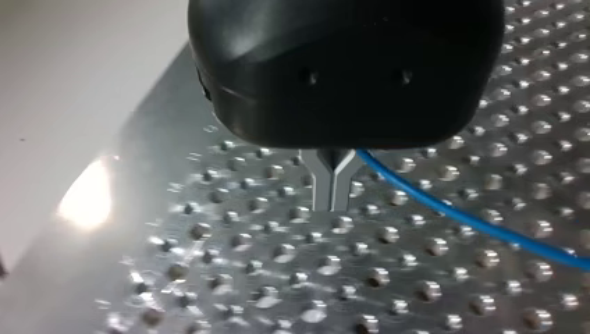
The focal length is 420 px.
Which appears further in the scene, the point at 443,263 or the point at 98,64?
the point at 98,64

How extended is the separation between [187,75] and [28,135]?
3.70 inches

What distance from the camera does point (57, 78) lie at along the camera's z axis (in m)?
0.266

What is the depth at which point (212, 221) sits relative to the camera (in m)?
0.193

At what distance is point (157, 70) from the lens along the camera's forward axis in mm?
263

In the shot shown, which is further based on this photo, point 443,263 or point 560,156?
point 560,156

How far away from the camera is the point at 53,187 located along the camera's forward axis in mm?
214

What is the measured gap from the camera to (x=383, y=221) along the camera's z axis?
0.187 metres

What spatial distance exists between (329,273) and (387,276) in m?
0.024

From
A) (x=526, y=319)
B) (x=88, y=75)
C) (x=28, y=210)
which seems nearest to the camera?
(x=526, y=319)

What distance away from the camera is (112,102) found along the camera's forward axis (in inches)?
9.81

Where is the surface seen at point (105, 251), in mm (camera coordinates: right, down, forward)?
(-86, 31, 188)

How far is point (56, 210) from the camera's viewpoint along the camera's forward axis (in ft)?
0.667

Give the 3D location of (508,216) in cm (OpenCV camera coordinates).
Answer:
(9.1, 1.6, 18.4)

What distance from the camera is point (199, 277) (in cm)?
17.7

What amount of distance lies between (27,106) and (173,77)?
8.8 cm

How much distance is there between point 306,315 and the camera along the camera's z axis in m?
0.165

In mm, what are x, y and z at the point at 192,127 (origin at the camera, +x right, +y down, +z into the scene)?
(-58, -29, 231)

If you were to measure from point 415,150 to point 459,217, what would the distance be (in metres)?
0.043

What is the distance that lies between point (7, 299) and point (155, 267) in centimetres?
6.2

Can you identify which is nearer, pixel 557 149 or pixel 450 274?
pixel 450 274

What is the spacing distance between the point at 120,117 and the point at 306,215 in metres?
0.127

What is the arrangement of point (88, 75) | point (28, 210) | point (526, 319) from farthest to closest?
1. point (88, 75)
2. point (28, 210)
3. point (526, 319)
